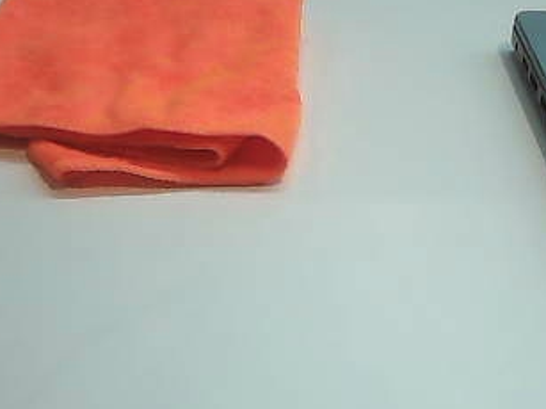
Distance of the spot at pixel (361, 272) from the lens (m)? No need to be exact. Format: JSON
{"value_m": 0.30}
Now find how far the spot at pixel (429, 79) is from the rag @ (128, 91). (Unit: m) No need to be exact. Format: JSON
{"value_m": 0.15}
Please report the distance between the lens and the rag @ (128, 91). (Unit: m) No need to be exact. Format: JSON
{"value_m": 0.38}
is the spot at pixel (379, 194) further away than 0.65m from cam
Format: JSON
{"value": false}
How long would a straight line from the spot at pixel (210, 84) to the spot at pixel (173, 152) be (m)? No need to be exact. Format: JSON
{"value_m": 0.05}
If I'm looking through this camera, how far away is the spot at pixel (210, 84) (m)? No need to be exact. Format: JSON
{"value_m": 0.38}
